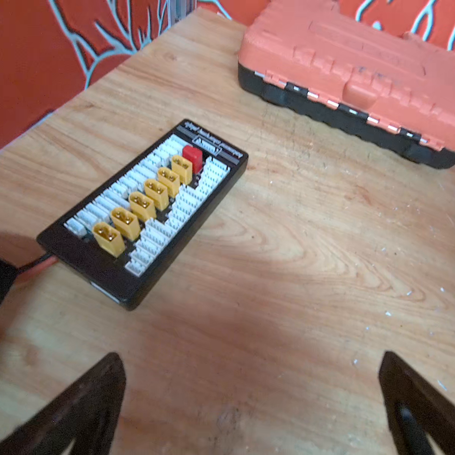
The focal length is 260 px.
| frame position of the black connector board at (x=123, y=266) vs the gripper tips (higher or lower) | higher |
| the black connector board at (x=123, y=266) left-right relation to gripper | left |
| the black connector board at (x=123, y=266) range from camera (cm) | 15 |
